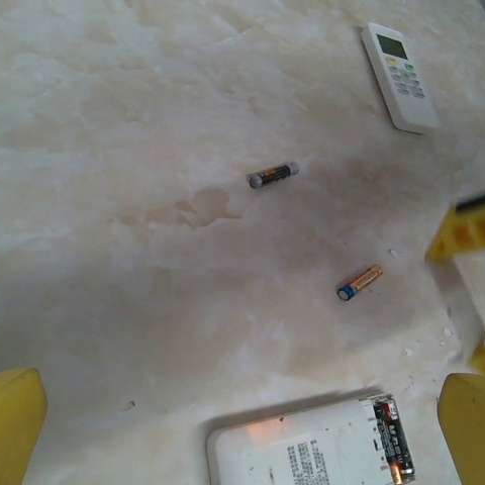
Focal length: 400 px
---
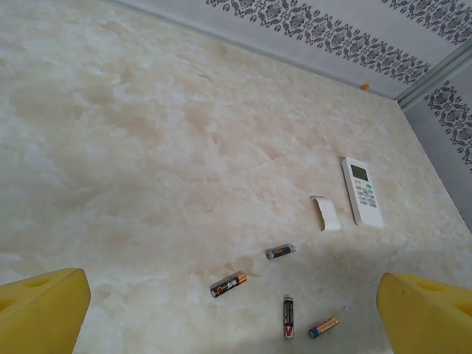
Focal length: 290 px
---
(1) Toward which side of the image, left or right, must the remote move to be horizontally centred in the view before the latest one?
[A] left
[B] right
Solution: [A]
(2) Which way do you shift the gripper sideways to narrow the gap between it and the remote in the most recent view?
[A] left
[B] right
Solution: [B]
